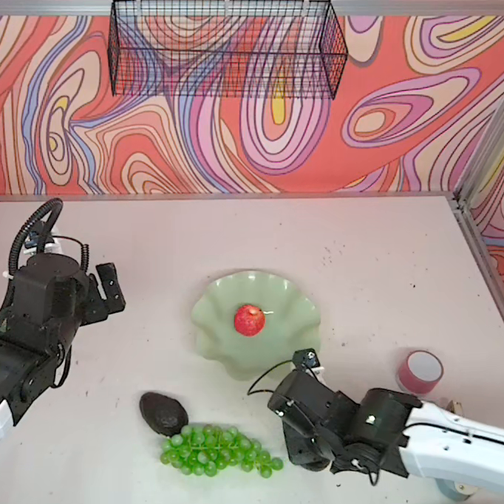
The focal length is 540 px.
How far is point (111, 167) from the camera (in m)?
1.21
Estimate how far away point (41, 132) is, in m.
1.15
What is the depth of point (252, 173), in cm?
124.3
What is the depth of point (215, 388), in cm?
91.5
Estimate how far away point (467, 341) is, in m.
1.01
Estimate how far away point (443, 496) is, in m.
0.83
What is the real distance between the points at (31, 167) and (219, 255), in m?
0.46
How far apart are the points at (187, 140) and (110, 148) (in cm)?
16.9
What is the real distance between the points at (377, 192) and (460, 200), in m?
0.19
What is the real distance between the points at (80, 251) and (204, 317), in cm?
38.0
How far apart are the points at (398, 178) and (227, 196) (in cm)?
40.0
